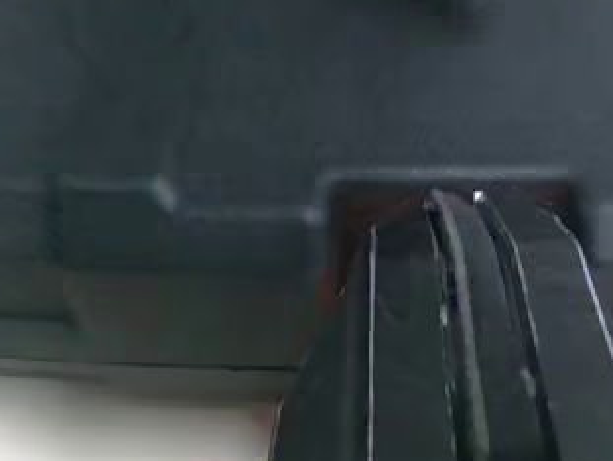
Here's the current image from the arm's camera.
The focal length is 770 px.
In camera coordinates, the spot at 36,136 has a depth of 122 mm.
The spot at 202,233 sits 112 mm from the camera.
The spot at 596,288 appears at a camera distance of 66 mm.
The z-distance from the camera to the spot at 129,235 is 114 mm.
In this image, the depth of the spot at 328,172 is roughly 111 mm.
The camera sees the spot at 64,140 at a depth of 120 mm.
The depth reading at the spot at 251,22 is 128 mm.
